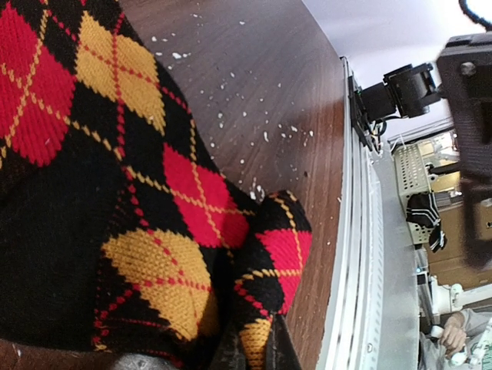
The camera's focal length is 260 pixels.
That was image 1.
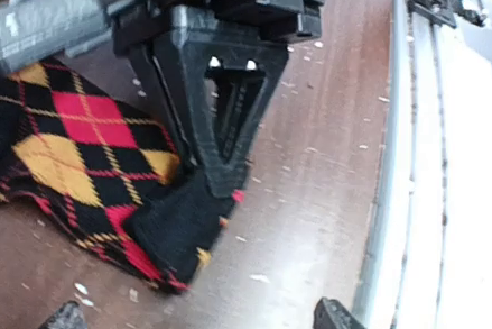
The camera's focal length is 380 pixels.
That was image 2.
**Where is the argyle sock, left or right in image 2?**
left

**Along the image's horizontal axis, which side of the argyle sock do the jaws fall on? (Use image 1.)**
right

